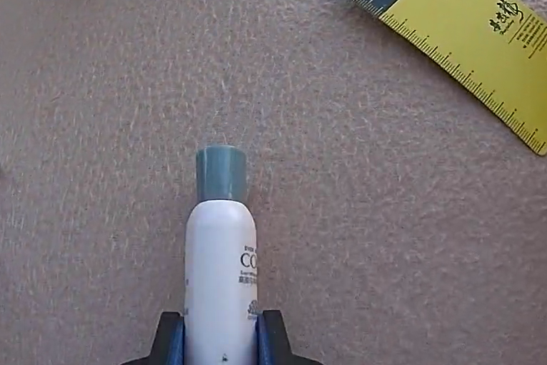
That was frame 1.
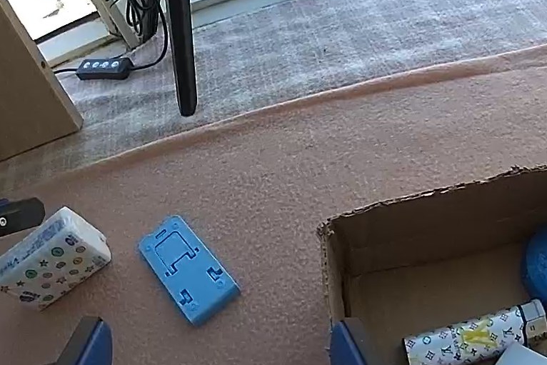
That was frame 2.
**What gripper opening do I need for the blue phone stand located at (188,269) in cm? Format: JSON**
{"answer_cm": 3.8}

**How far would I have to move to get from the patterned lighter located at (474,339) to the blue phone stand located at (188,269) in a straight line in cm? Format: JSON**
{"answer_cm": 17.6}

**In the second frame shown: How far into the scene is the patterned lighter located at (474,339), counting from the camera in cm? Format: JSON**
{"answer_cm": 18.8}

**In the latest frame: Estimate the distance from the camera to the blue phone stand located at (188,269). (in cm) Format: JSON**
{"answer_cm": 27.9}

